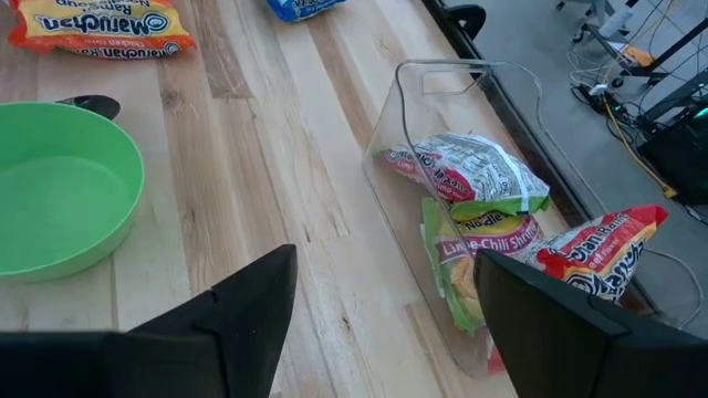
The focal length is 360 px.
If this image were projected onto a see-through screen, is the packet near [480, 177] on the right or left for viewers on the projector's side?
right
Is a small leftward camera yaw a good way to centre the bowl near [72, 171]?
yes
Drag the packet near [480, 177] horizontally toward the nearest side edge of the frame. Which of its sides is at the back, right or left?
left
